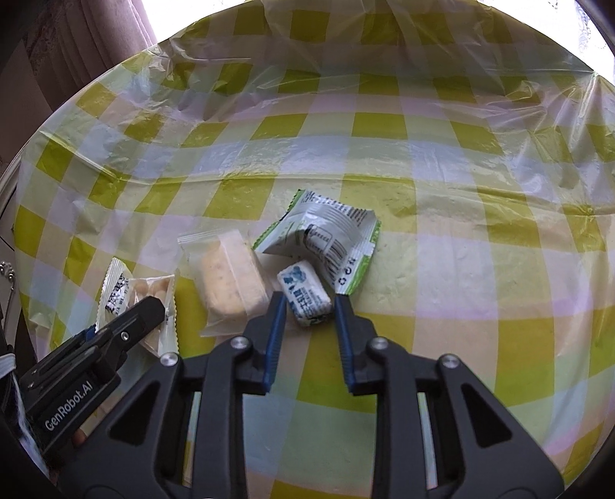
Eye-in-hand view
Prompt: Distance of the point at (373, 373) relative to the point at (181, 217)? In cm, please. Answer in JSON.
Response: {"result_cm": 20.0}

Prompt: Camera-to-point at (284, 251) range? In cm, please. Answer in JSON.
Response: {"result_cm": 13.3}

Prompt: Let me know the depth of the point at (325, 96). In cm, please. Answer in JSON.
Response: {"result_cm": 27.1}

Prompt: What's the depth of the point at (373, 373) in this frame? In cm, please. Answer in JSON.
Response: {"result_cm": 6.7}

